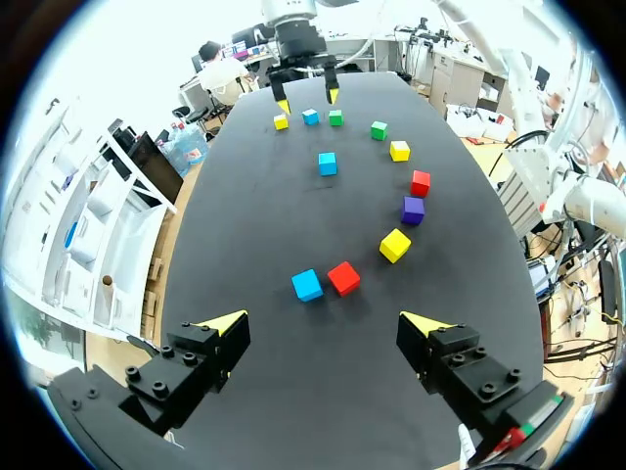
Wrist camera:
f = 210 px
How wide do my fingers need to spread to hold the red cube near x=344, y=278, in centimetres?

3.2

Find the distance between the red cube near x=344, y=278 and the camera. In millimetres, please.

251

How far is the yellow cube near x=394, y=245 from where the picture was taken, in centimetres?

26.1

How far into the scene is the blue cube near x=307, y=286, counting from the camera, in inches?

10.0

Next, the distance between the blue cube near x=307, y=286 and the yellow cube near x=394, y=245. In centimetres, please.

12.5

